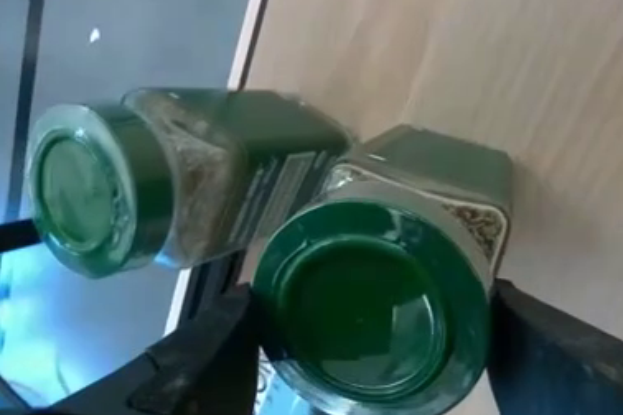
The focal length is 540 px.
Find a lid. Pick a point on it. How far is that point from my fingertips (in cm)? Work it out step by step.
Where the fingertips would meet: pixel (376, 306), depth: about 11.0 cm
Lid: pixel (98, 170), depth: about 11.9 cm
Forward = object depth - fingertip depth = 11.9 - 11.0 = 0.9 cm
Right of the fingertips: about -6.1 cm
Down from the fingertips: about -2.9 cm
Distance = sqrt(forward^2 + right^2 + down^2) = sqrt(0.9^2 + (-6.1)^2 + (-2.9)^2) = 6.8 cm
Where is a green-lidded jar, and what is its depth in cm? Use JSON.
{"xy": [175, 170], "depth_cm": 12.9}
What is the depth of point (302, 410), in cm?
29.2
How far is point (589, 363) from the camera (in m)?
0.068
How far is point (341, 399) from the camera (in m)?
0.096
